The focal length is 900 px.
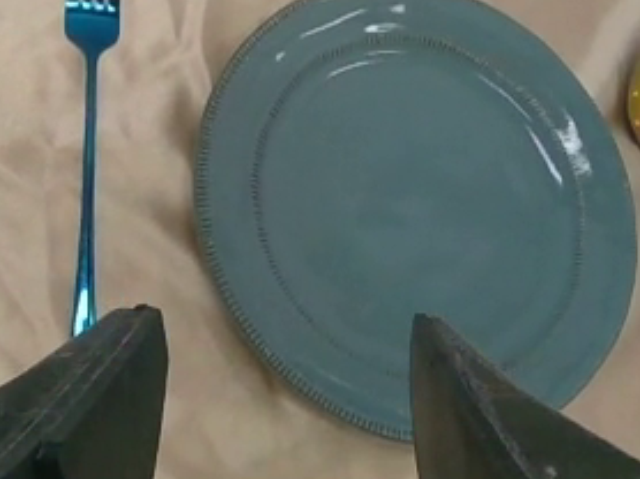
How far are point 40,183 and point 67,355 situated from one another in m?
0.271

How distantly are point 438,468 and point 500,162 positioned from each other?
0.347m

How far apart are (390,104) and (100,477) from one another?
1.126 feet

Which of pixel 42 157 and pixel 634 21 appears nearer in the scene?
pixel 42 157

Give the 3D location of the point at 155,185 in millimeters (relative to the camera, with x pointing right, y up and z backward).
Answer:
(-71, 23, -388)

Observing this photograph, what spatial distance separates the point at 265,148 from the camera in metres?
0.403

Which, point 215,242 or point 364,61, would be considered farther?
point 364,61

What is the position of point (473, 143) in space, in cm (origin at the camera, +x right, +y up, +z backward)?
(7.5, 4.7, -44.1)

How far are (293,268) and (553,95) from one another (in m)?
0.168

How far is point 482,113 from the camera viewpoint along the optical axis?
0.447m

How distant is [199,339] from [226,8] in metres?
0.158

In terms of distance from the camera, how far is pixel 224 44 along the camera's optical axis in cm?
41.6

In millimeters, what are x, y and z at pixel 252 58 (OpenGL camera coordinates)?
(-31, 81, -404)

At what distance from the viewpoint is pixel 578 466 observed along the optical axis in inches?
3.28

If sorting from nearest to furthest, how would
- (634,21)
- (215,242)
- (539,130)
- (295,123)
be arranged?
(215,242)
(295,123)
(539,130)
(634,21)

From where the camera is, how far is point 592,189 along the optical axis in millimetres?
450

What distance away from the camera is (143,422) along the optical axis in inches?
5.17

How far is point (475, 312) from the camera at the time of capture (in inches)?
16.39

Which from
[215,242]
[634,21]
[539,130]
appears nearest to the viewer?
[215,242]

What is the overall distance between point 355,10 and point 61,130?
5.91 inches

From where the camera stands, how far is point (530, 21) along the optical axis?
1.583ft

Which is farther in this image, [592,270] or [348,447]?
[592,270]

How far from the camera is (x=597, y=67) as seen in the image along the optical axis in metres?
0.489
